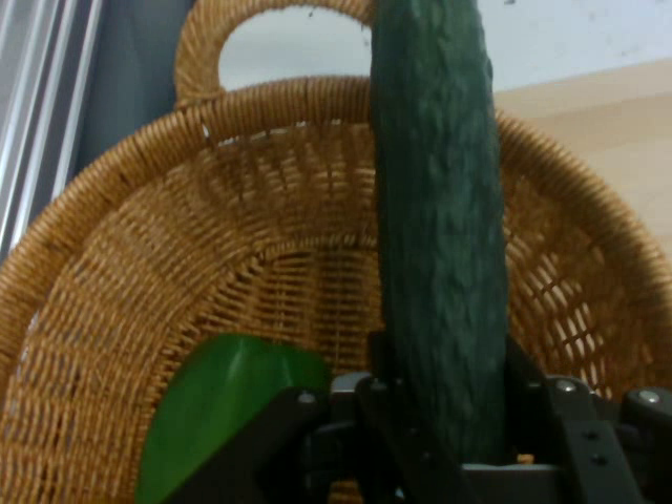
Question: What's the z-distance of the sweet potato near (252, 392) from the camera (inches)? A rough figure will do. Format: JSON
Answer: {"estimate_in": null}

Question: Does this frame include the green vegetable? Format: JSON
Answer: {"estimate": true}

